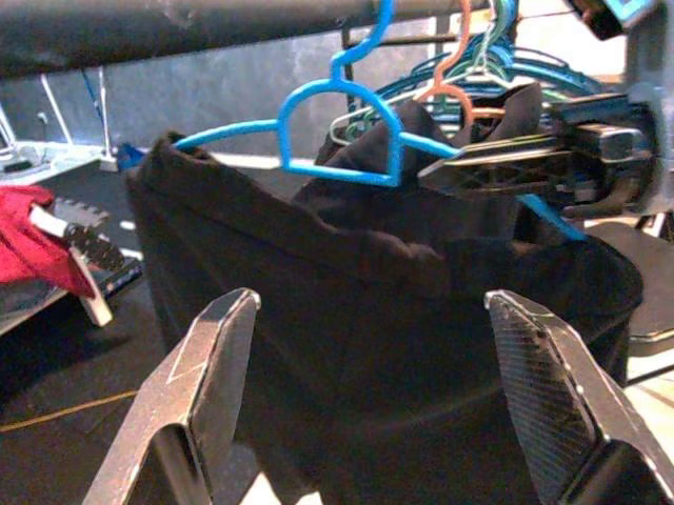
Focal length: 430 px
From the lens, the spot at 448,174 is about 21.4 centimetres away.
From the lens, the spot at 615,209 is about 19.9 centimetres away.
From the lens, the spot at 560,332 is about 8.2 centimetres away.
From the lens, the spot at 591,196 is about 19.9 centimetres away.
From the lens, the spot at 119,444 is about 6.4 centimetres away.
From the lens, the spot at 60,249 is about 106.4 centimetres away.
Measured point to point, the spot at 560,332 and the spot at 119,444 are 7.9 centimetres apart.
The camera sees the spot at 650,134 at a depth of 18.4 centimetres.
